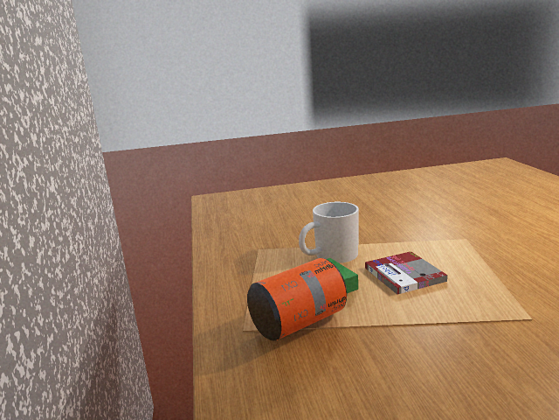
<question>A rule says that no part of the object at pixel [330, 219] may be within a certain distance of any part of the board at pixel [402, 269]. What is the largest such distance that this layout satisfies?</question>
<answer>around 3.4 cm</answer>
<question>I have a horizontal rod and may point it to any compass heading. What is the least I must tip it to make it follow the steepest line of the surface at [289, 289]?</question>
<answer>around 34 degrees</answer>
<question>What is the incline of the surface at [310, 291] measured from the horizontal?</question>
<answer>around 54 degrees</answer>
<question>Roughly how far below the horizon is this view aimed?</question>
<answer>around 20 degrees</answer>
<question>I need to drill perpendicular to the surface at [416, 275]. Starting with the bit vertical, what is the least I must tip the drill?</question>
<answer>around 1 degree</answer>
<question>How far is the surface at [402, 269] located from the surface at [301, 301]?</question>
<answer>around 21.7 cm</answer>
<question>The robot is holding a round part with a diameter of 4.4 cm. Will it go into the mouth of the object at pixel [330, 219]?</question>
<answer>yes</answer>
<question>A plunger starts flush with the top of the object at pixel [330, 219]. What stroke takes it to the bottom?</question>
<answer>around 7.5 cm</answer>
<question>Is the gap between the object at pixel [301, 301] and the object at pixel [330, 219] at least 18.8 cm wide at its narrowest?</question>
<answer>no</answer>
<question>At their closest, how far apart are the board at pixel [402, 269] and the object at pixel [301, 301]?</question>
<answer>around 9.2 cm</answer>
